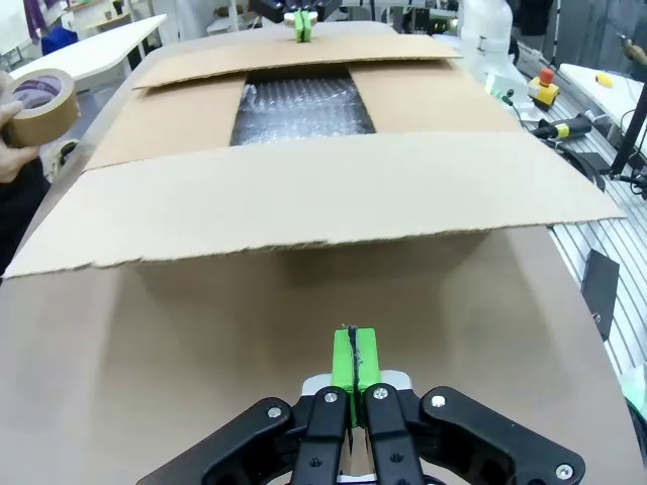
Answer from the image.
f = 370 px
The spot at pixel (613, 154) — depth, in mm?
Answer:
655 mm
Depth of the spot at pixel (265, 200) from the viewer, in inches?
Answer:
7 in
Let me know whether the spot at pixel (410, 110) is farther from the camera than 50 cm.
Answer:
no
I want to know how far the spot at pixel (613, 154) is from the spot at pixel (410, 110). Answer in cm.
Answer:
74 cm
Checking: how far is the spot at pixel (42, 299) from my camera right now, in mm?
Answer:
292 mm
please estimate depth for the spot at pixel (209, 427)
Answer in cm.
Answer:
22 cm
